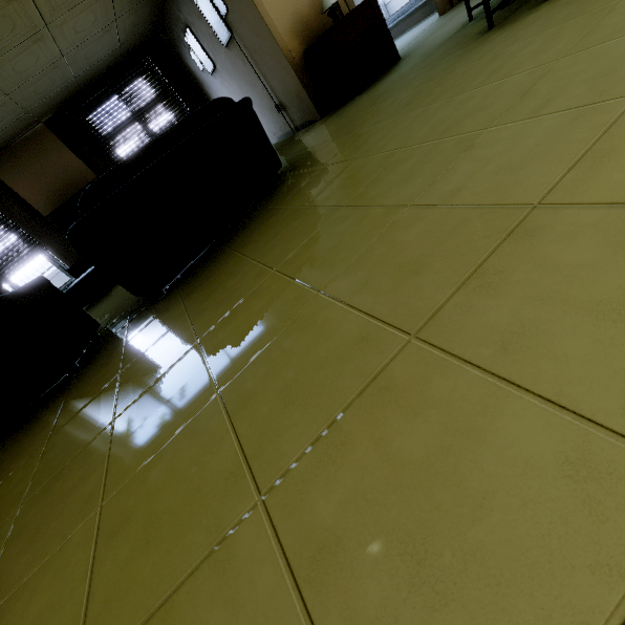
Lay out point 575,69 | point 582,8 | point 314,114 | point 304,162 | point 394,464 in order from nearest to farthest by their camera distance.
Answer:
point 394,464
point 575,69
point 582,8
point 304,162
point 314,114

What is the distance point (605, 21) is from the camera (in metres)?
1.43

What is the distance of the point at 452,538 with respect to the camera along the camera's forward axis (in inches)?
19.0

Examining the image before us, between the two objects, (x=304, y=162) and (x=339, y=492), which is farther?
(x=304, y=162)

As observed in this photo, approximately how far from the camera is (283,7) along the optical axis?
4.37 m

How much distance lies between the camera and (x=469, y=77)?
2.05m

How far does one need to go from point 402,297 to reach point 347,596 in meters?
0.66

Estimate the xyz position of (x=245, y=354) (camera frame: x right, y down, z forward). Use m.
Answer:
(-0.24, 0.16, 1.24)

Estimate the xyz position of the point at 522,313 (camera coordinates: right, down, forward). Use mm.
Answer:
(427, 1, 671)

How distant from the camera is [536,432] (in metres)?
0.51

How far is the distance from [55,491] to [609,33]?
2915 mm

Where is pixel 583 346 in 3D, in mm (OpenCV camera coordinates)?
(458, 58, 557)

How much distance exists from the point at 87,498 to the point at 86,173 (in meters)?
7.91

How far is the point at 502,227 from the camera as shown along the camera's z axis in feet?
2.92

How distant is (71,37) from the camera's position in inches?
192

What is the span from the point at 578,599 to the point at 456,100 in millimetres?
2210

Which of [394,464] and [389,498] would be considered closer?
[389,498]

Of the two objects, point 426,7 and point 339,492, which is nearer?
point 339,492

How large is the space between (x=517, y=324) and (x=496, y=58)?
218 cm

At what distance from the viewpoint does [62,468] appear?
1.50 metres

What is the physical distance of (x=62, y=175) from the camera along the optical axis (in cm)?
692

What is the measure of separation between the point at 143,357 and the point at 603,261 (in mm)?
2040

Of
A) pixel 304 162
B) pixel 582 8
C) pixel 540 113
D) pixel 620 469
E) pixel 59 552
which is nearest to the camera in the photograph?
pixel 620 469
